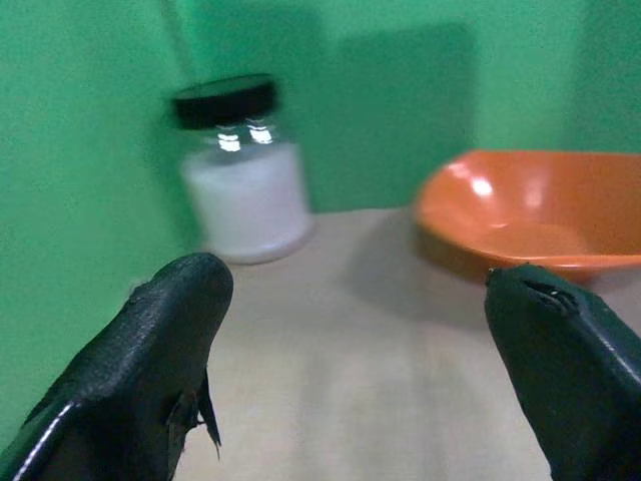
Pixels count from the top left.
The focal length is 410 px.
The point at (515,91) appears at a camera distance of 0.376 metres.
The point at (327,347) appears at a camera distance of 0.289 metres.
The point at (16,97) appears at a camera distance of 0.253 metres.
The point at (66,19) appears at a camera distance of 0.285 metres.
